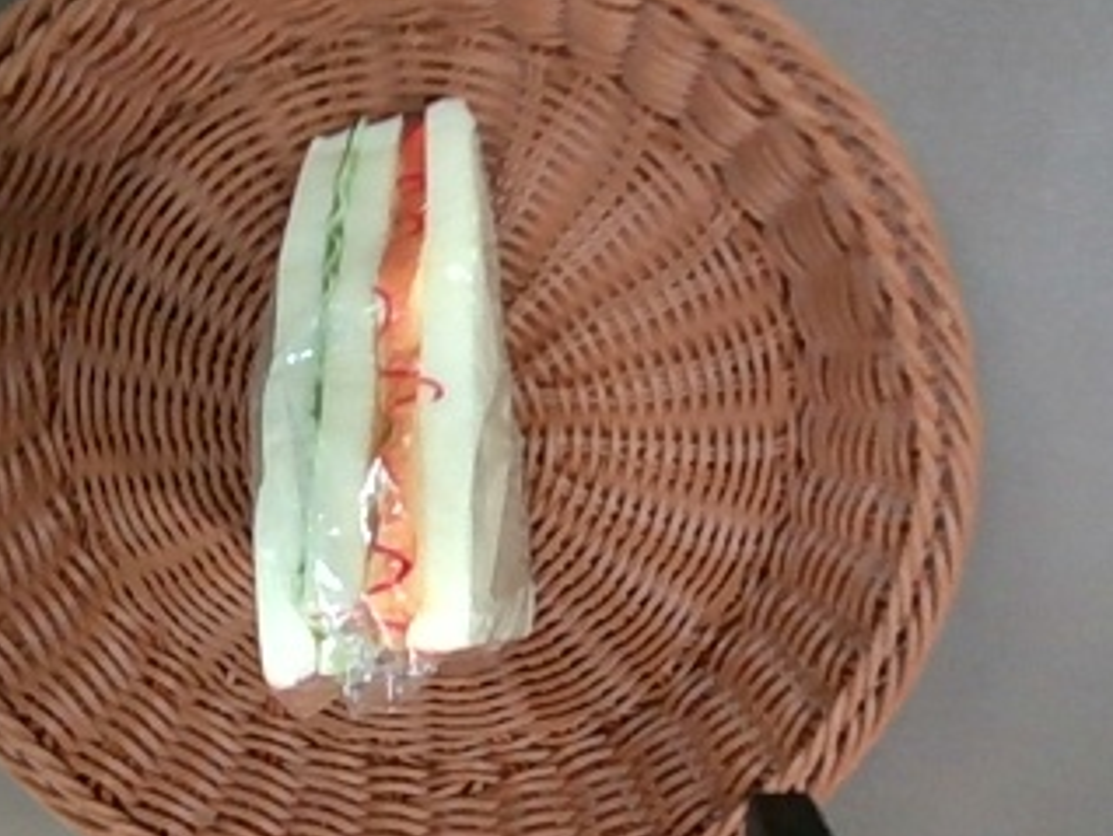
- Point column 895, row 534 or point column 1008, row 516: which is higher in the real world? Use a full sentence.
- The one that's higher is point column 895, row 534.
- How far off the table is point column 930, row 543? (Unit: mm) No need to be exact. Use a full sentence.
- Measured up from the table, point column 930, row 543 is at 56 millimetres.
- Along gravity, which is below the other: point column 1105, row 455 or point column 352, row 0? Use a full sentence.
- The one that's lower is point column 1105, row 455.
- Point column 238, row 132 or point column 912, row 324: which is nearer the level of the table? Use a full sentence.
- Of point column 238, row 132 and point column 912, row 324, point column 238, row 132 is lower.
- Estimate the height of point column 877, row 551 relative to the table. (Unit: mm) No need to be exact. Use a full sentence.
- Relative to the table, the height of point column 877, row 551 is 46 millimetres.
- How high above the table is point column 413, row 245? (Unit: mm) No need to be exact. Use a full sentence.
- Point column 413, row 245 is 67 millimetres above the table.
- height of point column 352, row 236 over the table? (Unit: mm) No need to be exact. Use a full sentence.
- Point column 352, row 236 is 59 millimetres above the table.
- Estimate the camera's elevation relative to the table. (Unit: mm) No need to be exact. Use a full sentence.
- The lens's height over the table is 388 millimetres.
